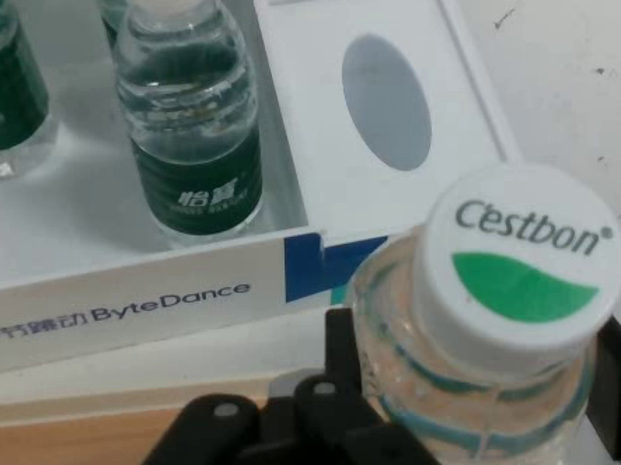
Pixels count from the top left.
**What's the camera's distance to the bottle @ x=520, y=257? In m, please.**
Close to 0.14 m.

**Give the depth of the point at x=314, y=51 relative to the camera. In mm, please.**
Around 438 mm.

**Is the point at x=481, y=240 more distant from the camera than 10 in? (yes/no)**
no

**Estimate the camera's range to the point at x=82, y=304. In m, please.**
It's about 0.38 m away.

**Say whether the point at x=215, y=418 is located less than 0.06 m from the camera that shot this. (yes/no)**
no

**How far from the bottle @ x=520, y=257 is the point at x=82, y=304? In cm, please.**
roughly 28 cm

